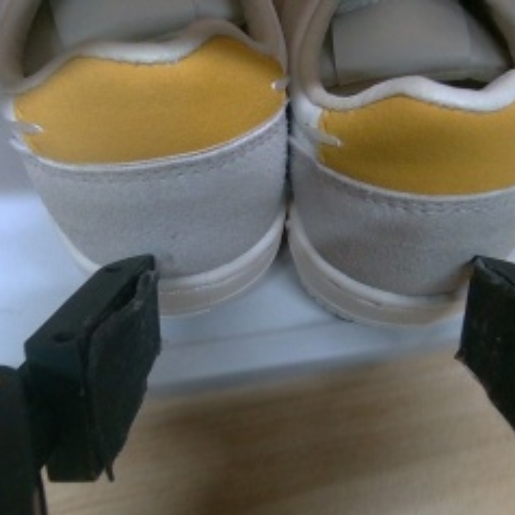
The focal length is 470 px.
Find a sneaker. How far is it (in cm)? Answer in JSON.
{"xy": [139, 81], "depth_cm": 7.3}
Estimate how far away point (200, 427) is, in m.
0.12
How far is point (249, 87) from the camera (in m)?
0.08
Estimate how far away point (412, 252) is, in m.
0.09
